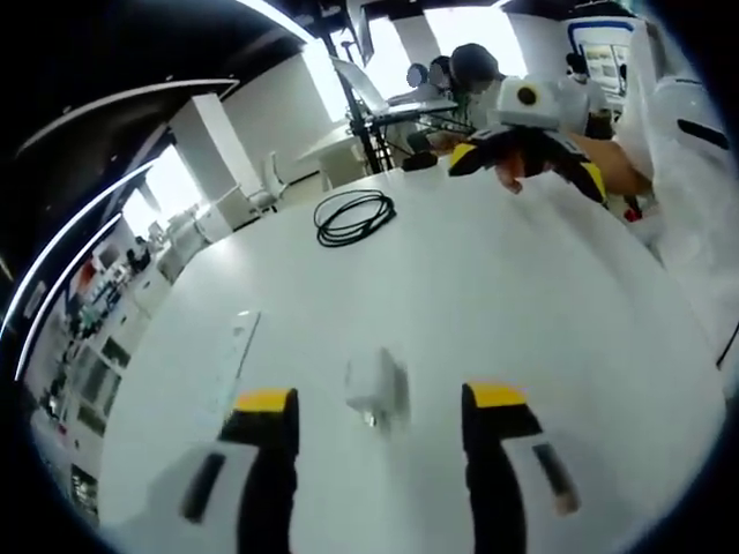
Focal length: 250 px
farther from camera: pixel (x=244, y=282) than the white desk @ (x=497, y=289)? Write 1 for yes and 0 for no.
1
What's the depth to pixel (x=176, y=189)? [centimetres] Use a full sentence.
The distance between the lens and pixel (x=176, y=189) is 349.5 centimeters.
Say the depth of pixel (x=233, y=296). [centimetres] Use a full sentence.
The distance from the camera to pixel (x=233, y=296) is 42.6 centimeters.
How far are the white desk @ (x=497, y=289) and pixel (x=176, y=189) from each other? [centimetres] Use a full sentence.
The 3D distance between the white desk @ (x=497, y=289) and pixel (x=176, y=189) comes to 558.9 centimeters.
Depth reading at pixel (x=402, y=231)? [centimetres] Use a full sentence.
From the look of it, pixel (x=402, y=231) is 37.7 centimeters from the camera.
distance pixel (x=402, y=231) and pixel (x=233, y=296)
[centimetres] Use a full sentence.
The real-world distance between pixel (x=402, y=231) and pixel (x=233, y=296) is approximately 34.5 centimeters.
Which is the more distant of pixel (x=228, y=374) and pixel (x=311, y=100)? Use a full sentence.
Out of pixel (x=228, y=374) and pixel (x=311, y=100), the one further from the camera is pixel (x=311, y=100).
